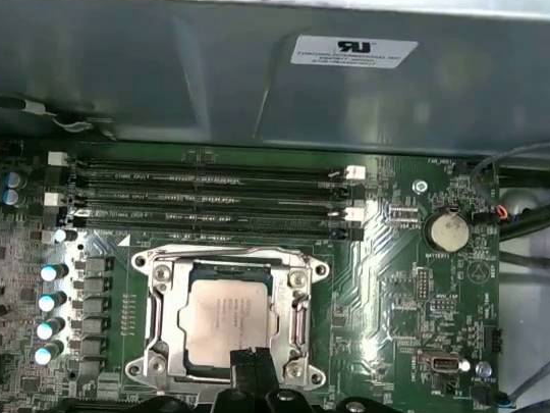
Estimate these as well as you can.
**Question:** Cutting a strip off one side of this photo to lose the round coin battery at 446,229 but keep the socket, which side should I cut, right or left? Return JSON.
**Answer:** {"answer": "right"}

**Question:** In a pixel editor, which arrow, right or left, would you hold to drag a marker placed on the cpu over to the round coin battery at 446,229? Return JSON.
**Answer:** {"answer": "right"}

**Question:** Which direction of camera yaw, right or left, would take the socket farther from the middle of the image? Return JSON.
**Answer:** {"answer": "right"}

